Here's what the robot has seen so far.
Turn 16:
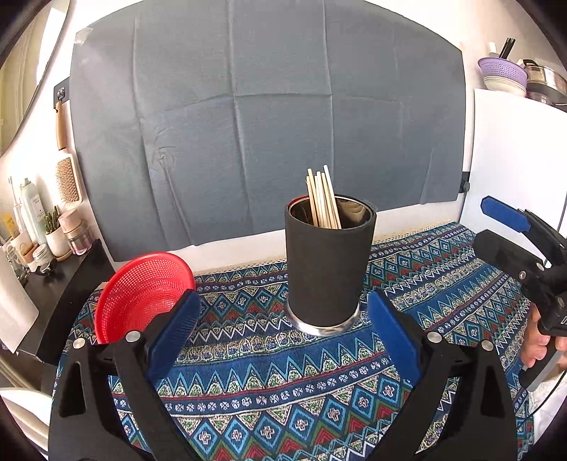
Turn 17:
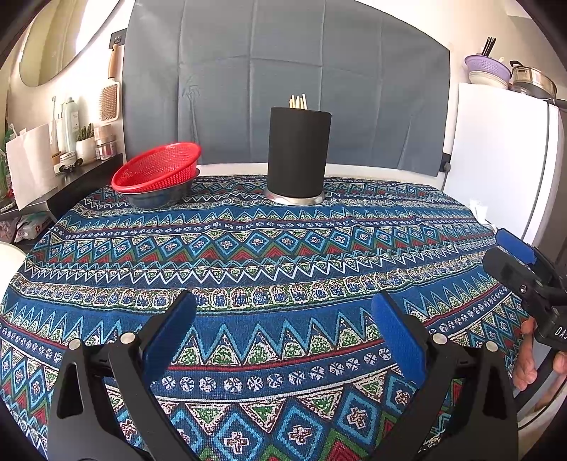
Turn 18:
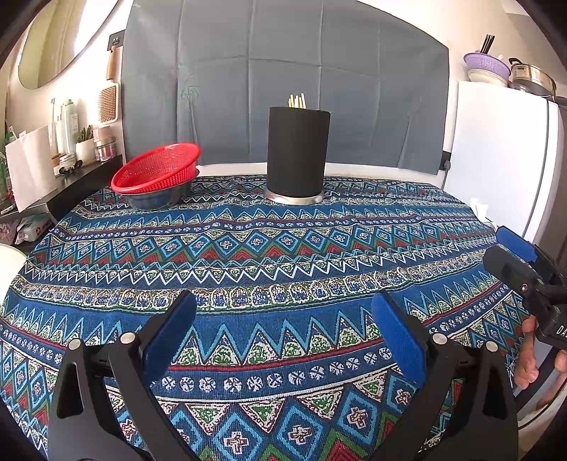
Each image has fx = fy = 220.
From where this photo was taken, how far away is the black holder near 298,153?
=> 34.0 cm
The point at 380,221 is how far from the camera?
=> 34.1 cm
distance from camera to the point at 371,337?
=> 15.3 cm
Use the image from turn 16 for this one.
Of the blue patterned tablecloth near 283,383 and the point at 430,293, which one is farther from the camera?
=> the point at 430,293
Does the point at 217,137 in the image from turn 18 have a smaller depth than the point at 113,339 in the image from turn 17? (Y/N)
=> N
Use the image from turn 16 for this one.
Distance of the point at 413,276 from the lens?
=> 35.8 cm
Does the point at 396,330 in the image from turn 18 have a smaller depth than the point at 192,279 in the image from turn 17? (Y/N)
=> Y
